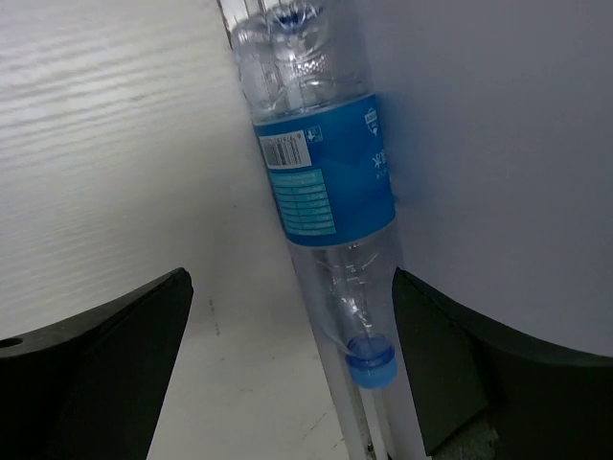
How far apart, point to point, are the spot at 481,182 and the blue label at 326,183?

roughly 6.8 centimetres

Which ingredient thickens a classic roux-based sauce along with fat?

Wheat flour

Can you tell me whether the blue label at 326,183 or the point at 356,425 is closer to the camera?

The blue label is closest.

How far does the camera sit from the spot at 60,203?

Depth: 17.9 centimetres.

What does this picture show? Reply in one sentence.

A clear plastic bottle with a blue label and a blue cap lies on a pale surface, with two dark gripper fingers at the lower edges of the view.

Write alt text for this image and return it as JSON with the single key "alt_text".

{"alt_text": "Clear plastic bottle with a blue label and cap lying on a pale surface, seen between two dark gripper fingers"}

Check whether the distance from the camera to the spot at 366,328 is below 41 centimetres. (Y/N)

Y.

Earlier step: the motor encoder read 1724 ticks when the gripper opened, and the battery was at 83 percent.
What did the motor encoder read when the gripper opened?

The motor encoder read 1724 ticks when the gripper opened.

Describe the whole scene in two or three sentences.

A clear plastic bottle with a blue cap and a blue label lies along a narrow strip between a whitish surface on the left and a plain grey area on the right. Two dark gripper fingers reach in from the bottom left and bottom right, with the capped end of the bottle nearest to them. The lighting is dim and the picture is a little soft.

